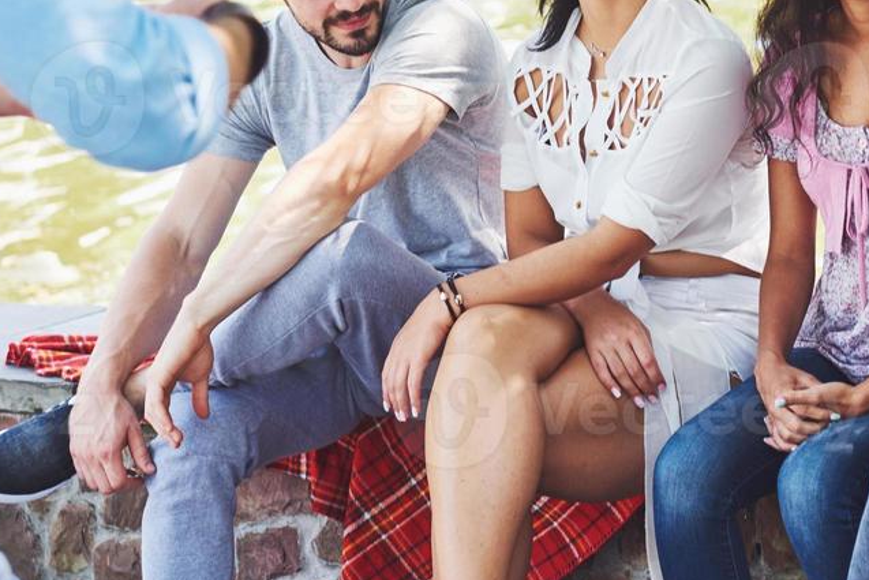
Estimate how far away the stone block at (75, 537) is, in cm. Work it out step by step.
Edge pixels: (70, 500), (62, 573)
Real size ≈ 15.1 cm
Size in the image = √((70 - 62)² + (573 - 500)²) = 73 px
Focal length ≈ 2040 px
Distance = focal length × real size / size in the image = 2040 × 15.1 / 73 = 422.0 cm
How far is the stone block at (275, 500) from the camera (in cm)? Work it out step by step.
Edge pixels: (238, 496), (308, 496)
Real size ≈ 13.7 cm
Size in the image = 308 - 238 = 70 px
Distance = focal length × real size / size in the image = 2040 × 13.7 / 70 = 399.3 cm
